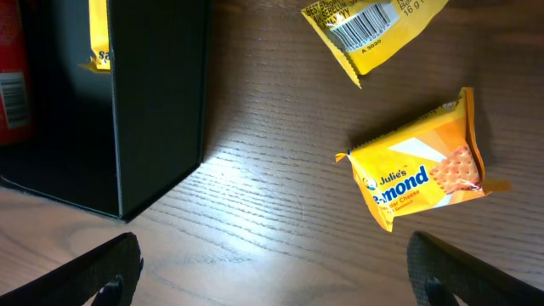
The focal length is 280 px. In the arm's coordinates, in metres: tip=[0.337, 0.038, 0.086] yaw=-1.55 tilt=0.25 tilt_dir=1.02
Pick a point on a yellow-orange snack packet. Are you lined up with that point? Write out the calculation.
Yellow-orange snack packet: at (418, 166)
Where the gripper would land: (300, 160)
Error right in the picture ~ 0.066 m
Error up in the picture ~ 0.012 m (as if seen from straight overhead; perspective puts the point's pixel below the landing spot)
Picture right, in the arm's axes = (cos(yaw), sin(yaw)) = (cos(-1.55), sin(-1.55)) = (0.021, -1.000)
Picture up, in the arm's axes = (-sin(yaw), cos(yaw)) = (1.000, 0.021)
Move = error right * picture right + error up * picture up = 0.066 * (0.021, -1.000) + 0.012 * (1.000, 0.021) = (0.013, -0.066) m
Target = tip + move = (0.337, 0.038) + (0.013, -0.066) = (0.350, -0.028) m
Distance to move = sqrt(0.013**2 + (-0.066)**2) = 0.067 m
Lined up (within 0.02 m)? 0.067 >= 0.02, so no
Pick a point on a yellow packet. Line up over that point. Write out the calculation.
Yellow packet: at (365, 28)
Where the gripper would land: (300, 160)
Error right in the picture ~ 0.031 m
Error up in the picture ~ 0.079 m
Picture right, in the arm's axes = (cos(yaw), sin(yaw)) = (cos(-1.55), sin(-1.55)) = (0.021, -1.000)
Picture up, in the arm's axes = (-sin(yaw), cos(yaw)) = (1.000, 0.021)
Move = error right * picture right + error up * picture up = 0.031 * (0.021, -1.000) + 0.079 * (1.000, 0.021) = (0.080, -0.029) m
Target = tip + move = (0.337, 0.038) + (0.080, -0.029) = (0.417, 0.009) m
Distance to move = sqrt(0.080**2 + (-0.029)**2) = 0.085 m
Lined up before moving (within 0.02 m)? 0.085 >= 0.02, so no
